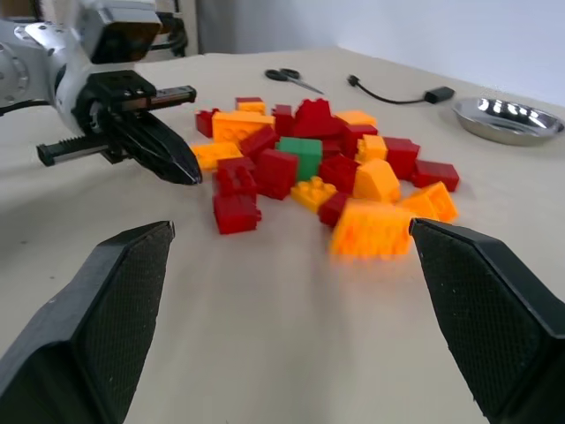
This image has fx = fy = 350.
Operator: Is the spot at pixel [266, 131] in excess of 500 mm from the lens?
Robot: no
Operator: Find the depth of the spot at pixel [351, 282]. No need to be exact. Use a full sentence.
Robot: The depth of the spot at pixel [351, 282] is 23 cm.
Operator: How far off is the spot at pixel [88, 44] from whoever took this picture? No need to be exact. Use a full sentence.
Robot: The spot at pixel [88, 44] lies at roughly 24 cm from the camera.
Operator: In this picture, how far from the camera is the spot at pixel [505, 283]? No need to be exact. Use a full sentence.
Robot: Seen from the camera, the spot at pixel [505, 283] lies at a depth of 6 cm.
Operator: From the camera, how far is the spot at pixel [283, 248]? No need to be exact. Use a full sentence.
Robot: The z-distance from the camera to the spot at pixel [283, 248] is 25 cm.
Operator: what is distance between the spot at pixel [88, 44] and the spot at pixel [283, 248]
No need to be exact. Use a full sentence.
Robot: Going straight from the spot at pixel [88, 44] to the spot at pixel [283, 248] covers 19 cm.
